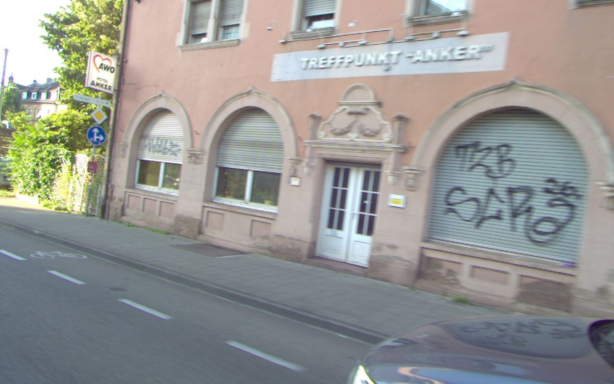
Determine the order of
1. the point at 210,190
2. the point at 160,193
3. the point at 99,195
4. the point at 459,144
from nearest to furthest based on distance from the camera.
1. the point at 459,144
2. the point at 210,190
3. the point at 160,193
4. the point at 99,195

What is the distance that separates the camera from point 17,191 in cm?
1847

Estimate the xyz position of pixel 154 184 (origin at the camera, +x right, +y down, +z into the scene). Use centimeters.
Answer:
(-477, -21, 1353)

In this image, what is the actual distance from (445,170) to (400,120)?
1276mm

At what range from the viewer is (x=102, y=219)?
45.3 feet

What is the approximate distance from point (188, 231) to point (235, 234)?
5.52 ft

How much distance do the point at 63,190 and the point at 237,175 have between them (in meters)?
8.39

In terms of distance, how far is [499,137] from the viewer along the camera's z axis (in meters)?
7.27

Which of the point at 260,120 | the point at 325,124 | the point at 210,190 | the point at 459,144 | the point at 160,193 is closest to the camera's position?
the point at 459,144

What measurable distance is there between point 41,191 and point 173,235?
8.14 metres

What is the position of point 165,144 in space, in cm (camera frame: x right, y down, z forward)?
(-424, -137, 1297)

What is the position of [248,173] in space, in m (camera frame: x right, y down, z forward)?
(-1.50, -0.45, 10.88)

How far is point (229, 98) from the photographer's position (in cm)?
1104

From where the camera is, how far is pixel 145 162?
14.0m

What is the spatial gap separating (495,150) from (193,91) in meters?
8.26

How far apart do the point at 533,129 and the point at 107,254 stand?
838cm

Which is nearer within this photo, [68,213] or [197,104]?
[197,104]

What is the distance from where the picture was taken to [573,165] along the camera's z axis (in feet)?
21.5

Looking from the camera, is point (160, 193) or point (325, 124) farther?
point (160, 193)

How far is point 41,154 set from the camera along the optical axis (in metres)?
17.2

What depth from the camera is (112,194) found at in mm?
13990

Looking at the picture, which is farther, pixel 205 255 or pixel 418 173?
pixel 205 255

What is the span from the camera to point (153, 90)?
43.0 feet
